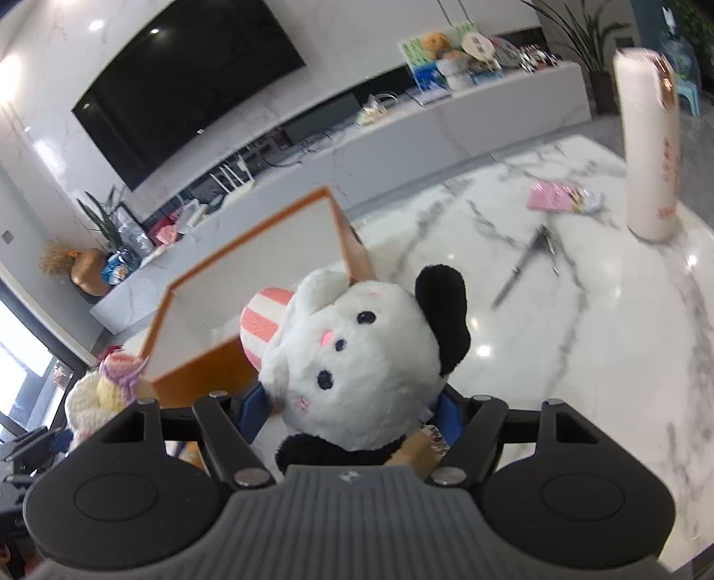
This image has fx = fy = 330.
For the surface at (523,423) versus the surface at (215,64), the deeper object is the surface at (215,64).
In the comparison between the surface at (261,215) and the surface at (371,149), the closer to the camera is the surface at (371,149).
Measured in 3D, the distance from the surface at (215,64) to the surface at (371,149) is 83.6 centimetres.
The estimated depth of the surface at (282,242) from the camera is 45.4 centimetres.
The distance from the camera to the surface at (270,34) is 106.8 centimetres.
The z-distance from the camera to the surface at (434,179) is 137.6 centimetres.
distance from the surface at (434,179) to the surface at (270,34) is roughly 99.1 centimetres
